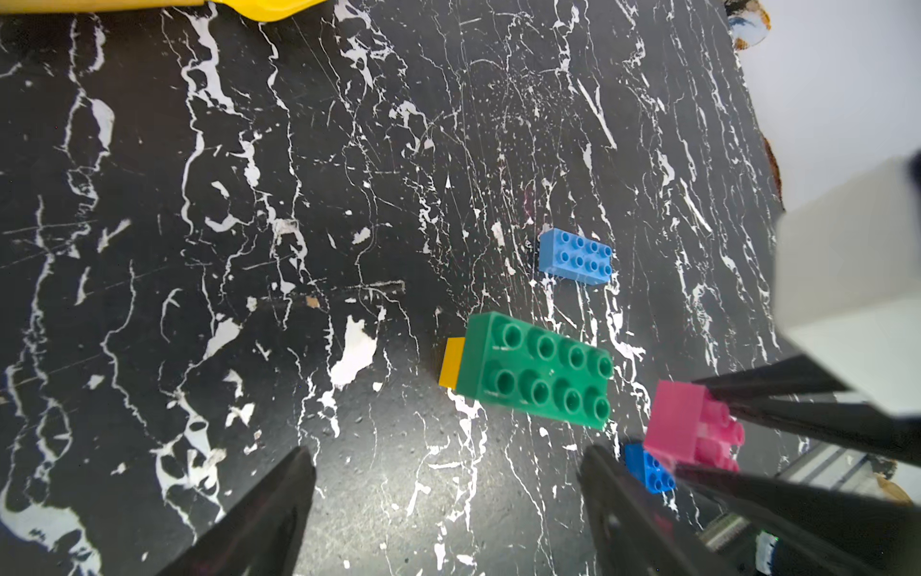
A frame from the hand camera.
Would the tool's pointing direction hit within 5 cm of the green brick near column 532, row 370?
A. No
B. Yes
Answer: B. Yes
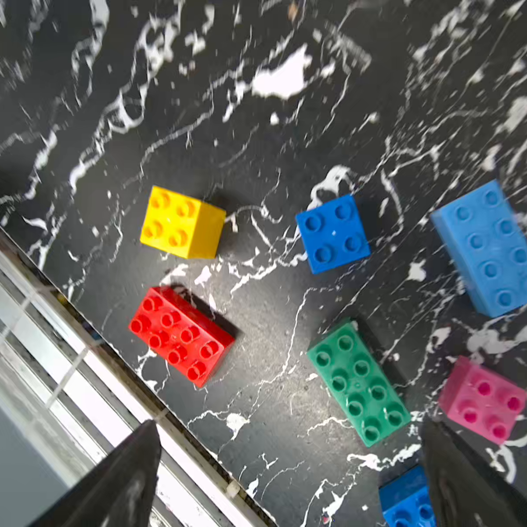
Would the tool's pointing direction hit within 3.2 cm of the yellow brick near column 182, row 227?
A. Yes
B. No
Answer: B. No
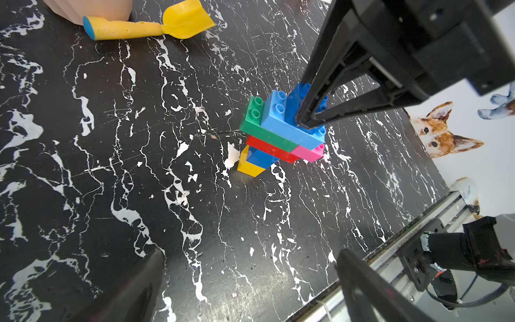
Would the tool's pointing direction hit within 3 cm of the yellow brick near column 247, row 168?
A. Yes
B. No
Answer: B. No
